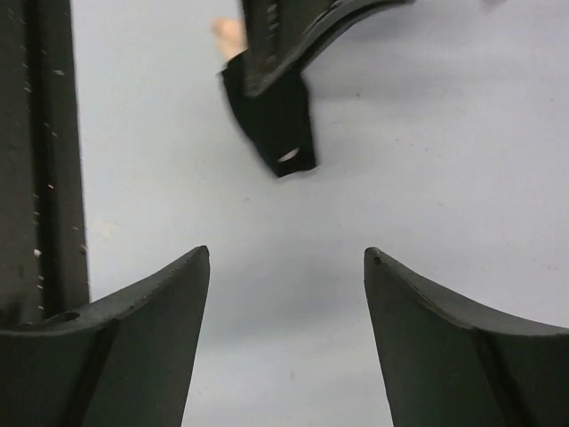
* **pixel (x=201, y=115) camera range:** 12.1 inches
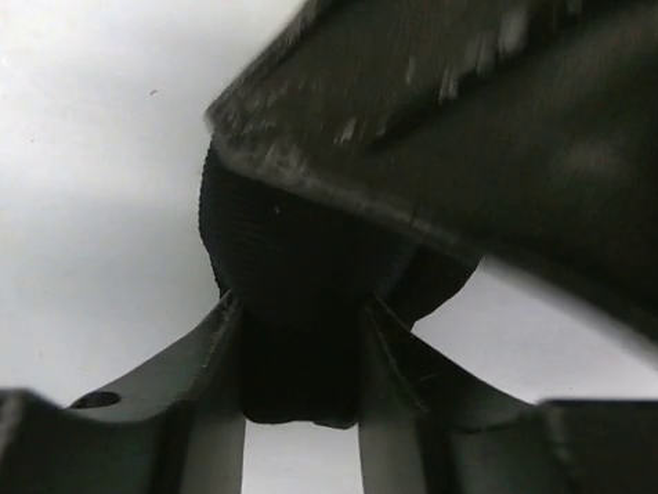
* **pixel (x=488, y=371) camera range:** 7.9 inches
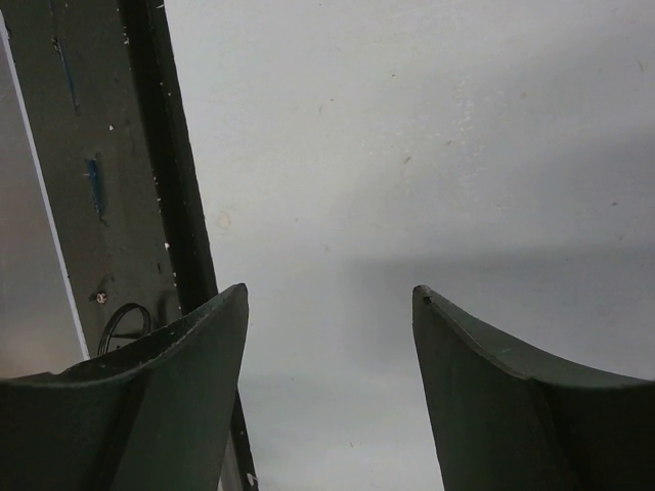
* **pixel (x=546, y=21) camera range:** 6.2 inches
